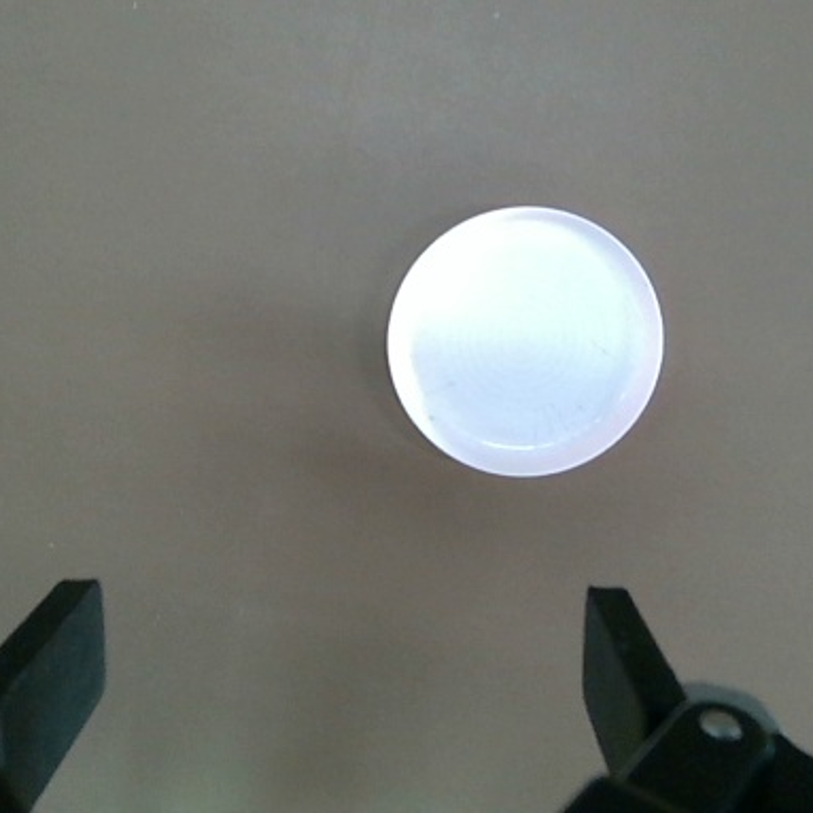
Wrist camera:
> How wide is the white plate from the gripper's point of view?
~18 centimeters
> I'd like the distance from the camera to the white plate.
~56 centimeters
